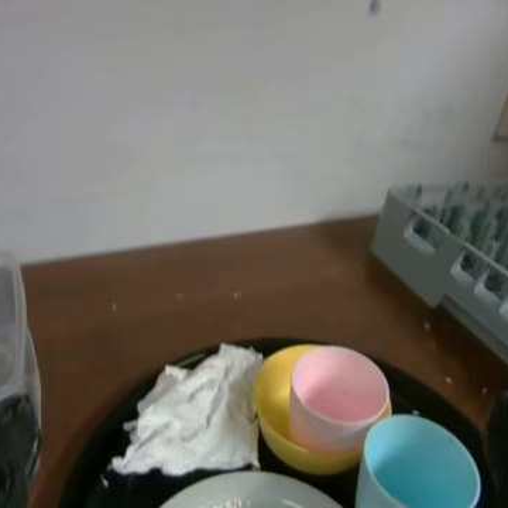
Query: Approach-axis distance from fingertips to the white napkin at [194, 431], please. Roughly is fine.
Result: Around 8 inches to go.
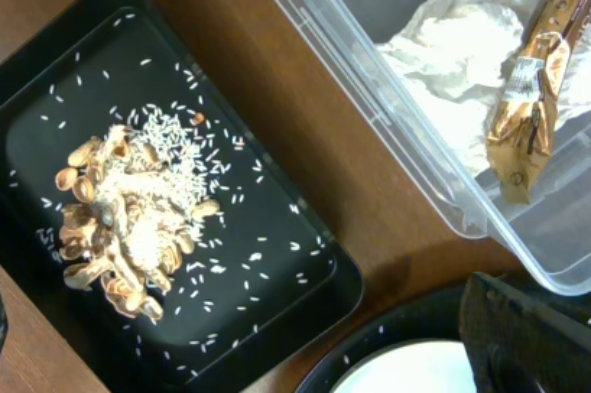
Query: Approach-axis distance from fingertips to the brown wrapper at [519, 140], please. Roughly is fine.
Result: Around 8 inches to go.
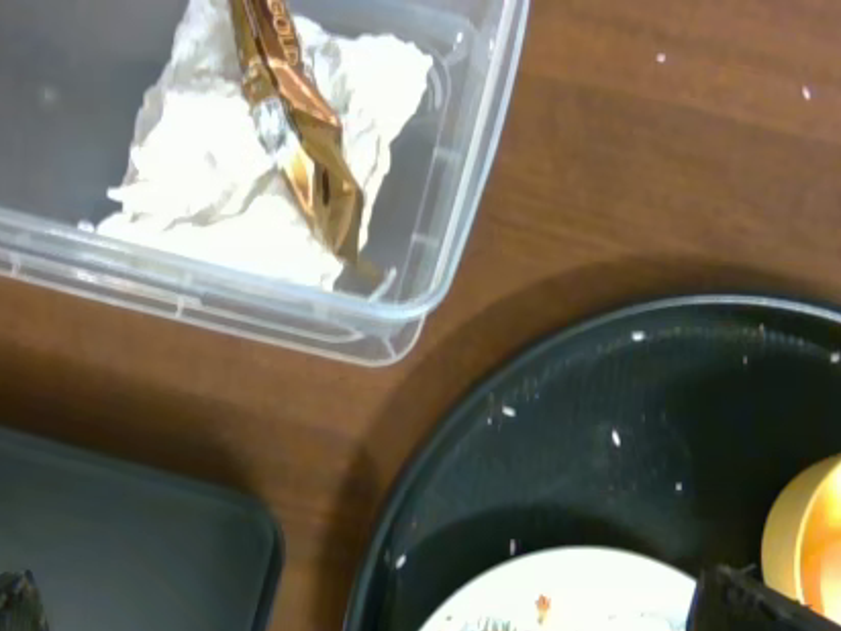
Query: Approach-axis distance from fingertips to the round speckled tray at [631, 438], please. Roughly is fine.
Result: Around 8 inches to go.
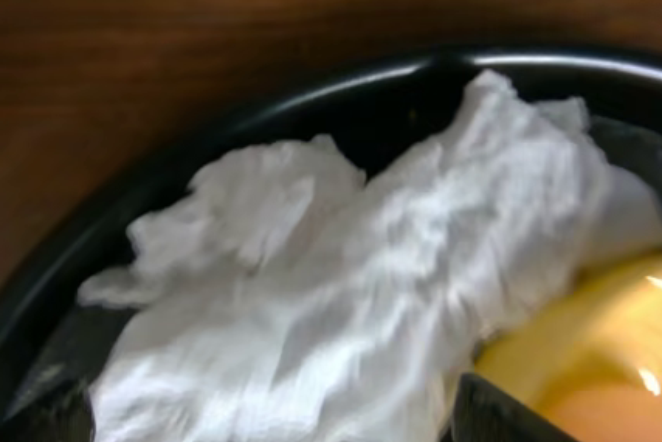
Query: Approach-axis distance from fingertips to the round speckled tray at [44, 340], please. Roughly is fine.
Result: Around 2 inches to go.
